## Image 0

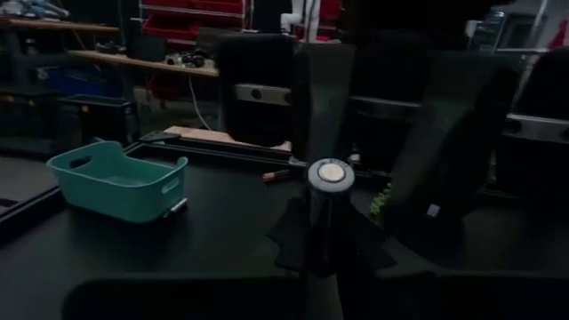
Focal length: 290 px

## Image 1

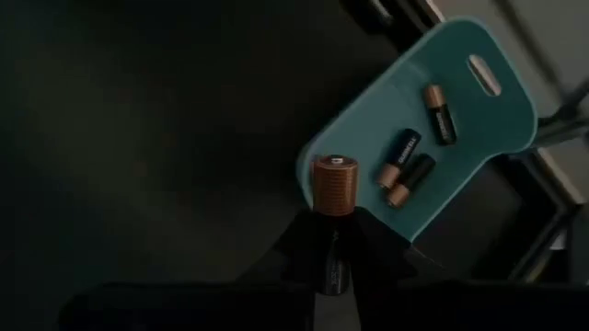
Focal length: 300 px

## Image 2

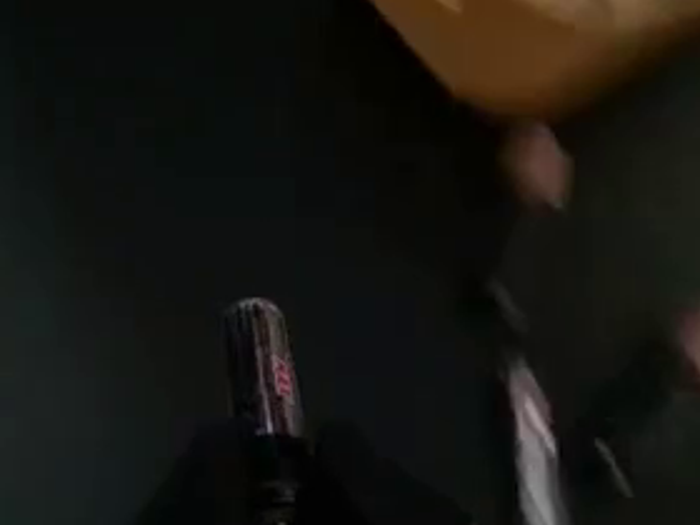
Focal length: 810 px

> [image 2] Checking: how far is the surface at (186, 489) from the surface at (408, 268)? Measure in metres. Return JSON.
{"result_m": 0.15}
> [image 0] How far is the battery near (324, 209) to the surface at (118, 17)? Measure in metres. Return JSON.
{"result_m": 4.08}
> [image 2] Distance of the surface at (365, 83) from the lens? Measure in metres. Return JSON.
{"result_m": 0.25}
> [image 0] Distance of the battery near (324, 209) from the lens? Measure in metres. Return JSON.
{"result_m": 0.09}
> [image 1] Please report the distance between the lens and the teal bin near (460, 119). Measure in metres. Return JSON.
{"result_m": 0.24}
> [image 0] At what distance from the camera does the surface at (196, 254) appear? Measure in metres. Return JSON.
{"result_m": 0.31}
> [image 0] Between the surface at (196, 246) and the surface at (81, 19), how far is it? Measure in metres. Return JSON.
{"result_m": 4.12}
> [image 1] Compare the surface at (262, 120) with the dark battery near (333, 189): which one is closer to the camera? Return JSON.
{"result": "dark battery near (333, 189)"}
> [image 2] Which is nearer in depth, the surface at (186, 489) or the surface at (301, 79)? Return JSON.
{"result": "surface at (186, 489)"}
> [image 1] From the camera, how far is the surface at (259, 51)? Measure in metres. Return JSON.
{"result_m": 0.21}
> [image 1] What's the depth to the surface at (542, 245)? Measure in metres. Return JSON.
{"result_m": 0.27}
